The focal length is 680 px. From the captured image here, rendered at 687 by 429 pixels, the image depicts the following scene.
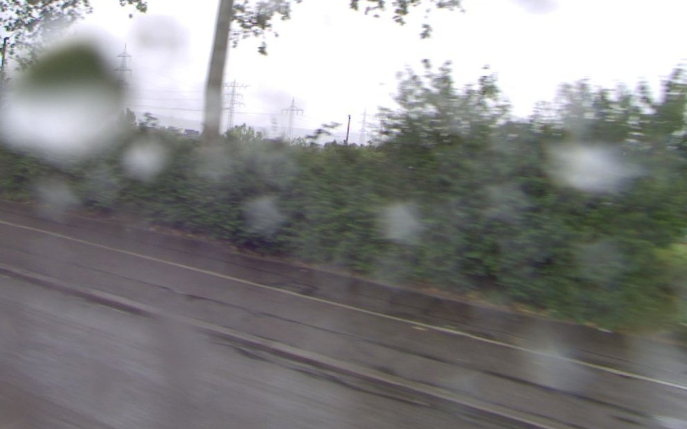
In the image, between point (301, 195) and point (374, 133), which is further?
point (374, 133)

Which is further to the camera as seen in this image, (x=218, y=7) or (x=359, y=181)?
(x=218, y=7)

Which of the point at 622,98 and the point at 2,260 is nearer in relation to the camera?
the point at 2,260

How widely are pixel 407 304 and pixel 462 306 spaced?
2.29 feet

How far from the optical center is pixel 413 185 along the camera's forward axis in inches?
407

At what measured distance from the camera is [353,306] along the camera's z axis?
399 inches

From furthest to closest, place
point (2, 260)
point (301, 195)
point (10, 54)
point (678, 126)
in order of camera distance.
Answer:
point (10, 54) → point (301, 195) → point (678, 126) → point (2, 260)

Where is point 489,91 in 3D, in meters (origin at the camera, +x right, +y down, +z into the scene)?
(1.98, -1.64, 9.83)

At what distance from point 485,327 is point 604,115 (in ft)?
11.3

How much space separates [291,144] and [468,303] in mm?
3963

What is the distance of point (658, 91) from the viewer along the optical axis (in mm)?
9511

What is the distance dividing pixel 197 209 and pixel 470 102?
14.9ft

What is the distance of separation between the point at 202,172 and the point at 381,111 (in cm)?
317

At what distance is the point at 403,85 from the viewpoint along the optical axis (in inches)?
430

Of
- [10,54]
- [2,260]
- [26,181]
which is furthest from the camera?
[10,54]

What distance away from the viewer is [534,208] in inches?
368

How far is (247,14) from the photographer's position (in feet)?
51.4

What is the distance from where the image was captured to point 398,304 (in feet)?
30.1

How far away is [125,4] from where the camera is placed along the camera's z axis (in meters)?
22.9

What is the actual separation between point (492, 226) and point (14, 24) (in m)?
15.7

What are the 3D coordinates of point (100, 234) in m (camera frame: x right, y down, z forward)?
(-3.83, 0.33, 10.40)

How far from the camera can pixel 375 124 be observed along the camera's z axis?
12.3 m

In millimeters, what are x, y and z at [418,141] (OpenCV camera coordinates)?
(1106, -1083, 10711)
